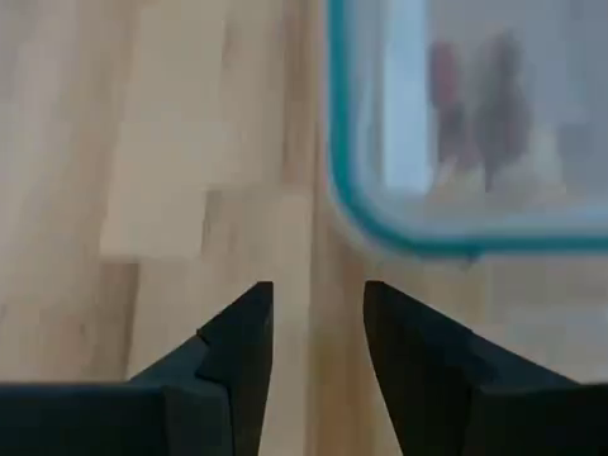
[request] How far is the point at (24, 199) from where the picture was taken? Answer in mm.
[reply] roughly 182 mm
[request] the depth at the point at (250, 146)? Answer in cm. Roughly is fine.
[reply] roughly 18 cm
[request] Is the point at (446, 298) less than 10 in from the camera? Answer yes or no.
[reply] yes
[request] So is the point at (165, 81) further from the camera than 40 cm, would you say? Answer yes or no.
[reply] no
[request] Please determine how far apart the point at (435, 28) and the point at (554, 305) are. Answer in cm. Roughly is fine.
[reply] roughly 13 cm
